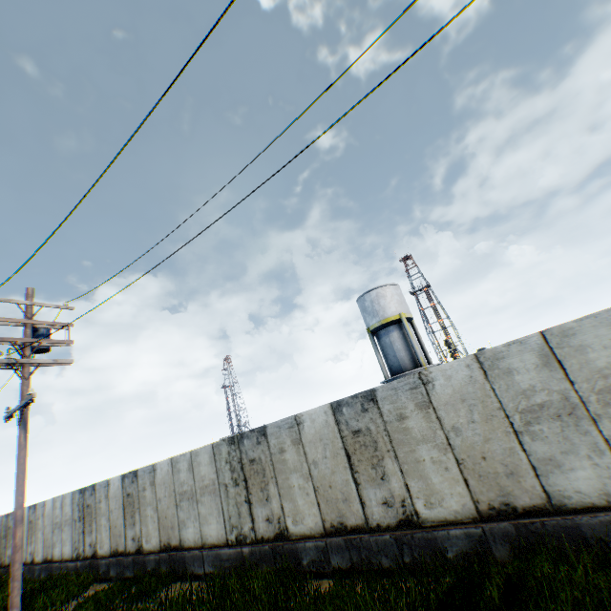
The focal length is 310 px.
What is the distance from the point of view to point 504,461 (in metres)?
5.81

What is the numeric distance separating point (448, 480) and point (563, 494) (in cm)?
186

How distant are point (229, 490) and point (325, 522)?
11.4ft

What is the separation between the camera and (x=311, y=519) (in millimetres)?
7855

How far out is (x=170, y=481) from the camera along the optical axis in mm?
11250

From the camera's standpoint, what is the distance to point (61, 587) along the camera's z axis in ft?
37.7

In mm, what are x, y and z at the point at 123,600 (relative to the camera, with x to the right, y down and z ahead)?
(-5707, 9241, 9586)

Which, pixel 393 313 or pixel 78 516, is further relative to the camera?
pixel 393 313

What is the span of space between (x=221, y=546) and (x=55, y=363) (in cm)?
770

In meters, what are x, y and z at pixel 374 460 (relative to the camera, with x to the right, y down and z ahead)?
(1.63, 3.65, 7.18)

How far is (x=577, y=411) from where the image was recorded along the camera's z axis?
5344 mm

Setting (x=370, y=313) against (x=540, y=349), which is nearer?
(x=540, y=349)

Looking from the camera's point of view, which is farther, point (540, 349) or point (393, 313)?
point (393, 313)

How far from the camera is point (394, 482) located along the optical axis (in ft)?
22.5

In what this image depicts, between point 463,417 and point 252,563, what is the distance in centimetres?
727

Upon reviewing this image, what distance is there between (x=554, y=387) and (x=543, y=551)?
2.75 meters

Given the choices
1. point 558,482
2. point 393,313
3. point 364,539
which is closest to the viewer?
point 558,482

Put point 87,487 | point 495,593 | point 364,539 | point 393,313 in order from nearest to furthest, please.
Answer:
point 495,593, point 364,539, point 87,487, point 393,313

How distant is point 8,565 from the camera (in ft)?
61.3

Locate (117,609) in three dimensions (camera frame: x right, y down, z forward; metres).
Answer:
(-5.56, 9.02, 9.06)

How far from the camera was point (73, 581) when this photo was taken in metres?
12.3

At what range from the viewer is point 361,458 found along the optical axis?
7371 mm

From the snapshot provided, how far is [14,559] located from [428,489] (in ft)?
32.3
